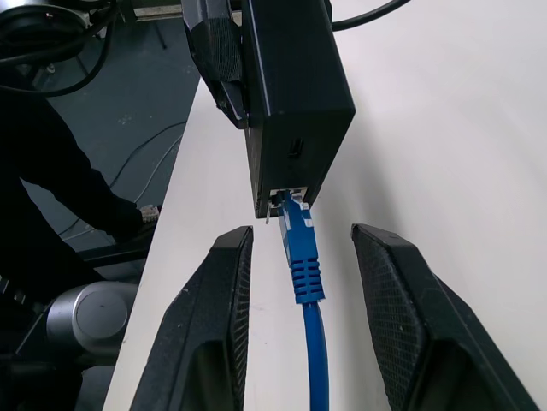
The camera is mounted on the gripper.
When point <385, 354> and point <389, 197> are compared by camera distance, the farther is point <389, 197>.
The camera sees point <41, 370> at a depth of 34 centimetres.
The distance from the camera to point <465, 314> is 6 centimetres.
